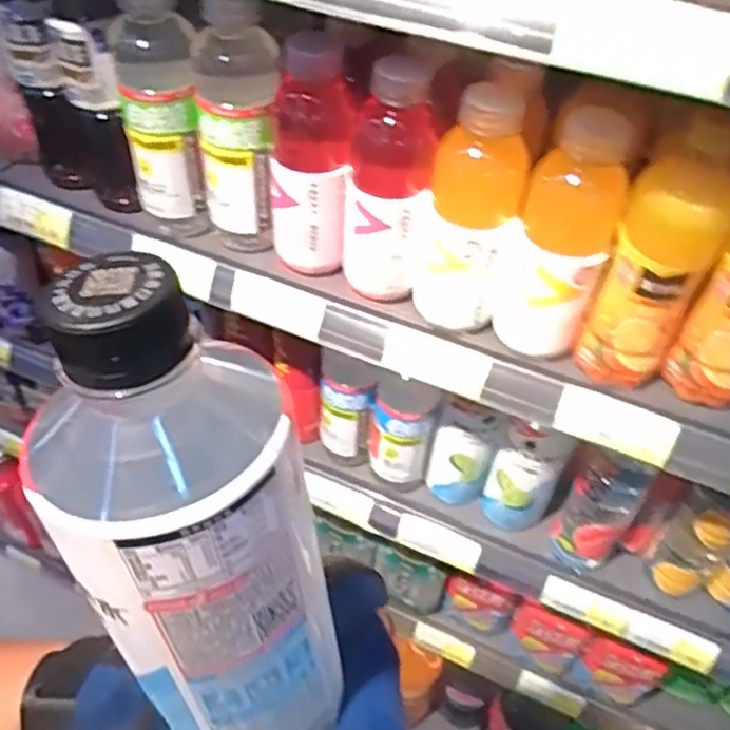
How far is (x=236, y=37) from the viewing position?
0.526 meters

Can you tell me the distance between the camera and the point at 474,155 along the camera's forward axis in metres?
0.476

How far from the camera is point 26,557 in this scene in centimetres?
144.9

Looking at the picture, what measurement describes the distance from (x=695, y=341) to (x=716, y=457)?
8.9 cm

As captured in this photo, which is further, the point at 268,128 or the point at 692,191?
the point at 268,128

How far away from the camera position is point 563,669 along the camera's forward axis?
3.026 ft

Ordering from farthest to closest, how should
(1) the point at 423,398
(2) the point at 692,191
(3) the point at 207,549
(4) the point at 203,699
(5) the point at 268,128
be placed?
1. (1) the point at 423,398
2. (5) the point at 268,128
3. (2) the point at 692,191
4. (4) the point at 203,699
5. (3) the point at 207,549

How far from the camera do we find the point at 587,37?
350 mm

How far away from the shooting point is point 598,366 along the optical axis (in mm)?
530

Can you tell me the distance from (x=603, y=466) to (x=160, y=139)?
47.1cm

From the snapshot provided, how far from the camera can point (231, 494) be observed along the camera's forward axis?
161 mm

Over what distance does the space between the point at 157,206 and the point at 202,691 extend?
0.494 metres

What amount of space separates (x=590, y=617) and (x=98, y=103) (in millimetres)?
672

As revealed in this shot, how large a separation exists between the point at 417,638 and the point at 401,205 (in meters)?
0.689

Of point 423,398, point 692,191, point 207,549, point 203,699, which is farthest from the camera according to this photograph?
point 423,398

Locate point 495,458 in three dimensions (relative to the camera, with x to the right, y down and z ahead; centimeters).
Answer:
(13.2, 9.5, 72.1)

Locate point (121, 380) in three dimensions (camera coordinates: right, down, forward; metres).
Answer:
(-0.051, 0.003, 0.150)

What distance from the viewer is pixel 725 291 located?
468mm

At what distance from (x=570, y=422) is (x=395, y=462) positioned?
0.826 ft

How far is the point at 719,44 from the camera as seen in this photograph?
0.330 meters

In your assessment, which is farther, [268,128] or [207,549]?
[268,128]

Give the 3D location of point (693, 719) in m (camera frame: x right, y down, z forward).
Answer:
(0.413, 0.446, 0.892)
